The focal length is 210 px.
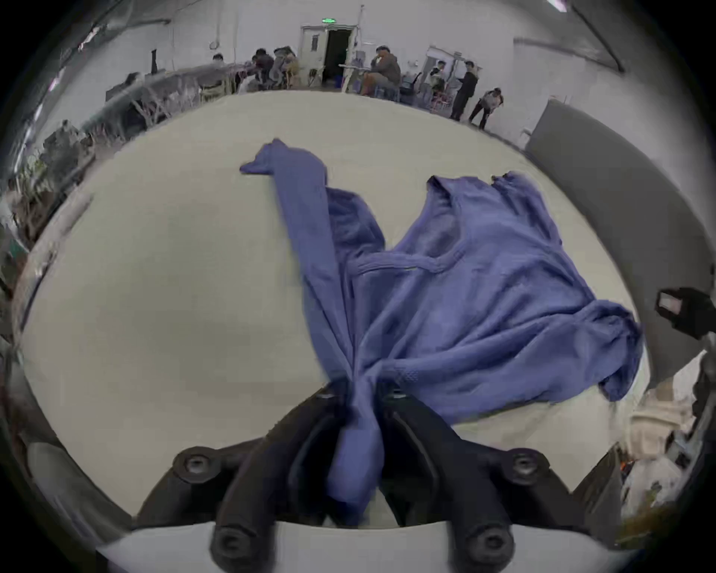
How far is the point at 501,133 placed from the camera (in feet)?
14.09
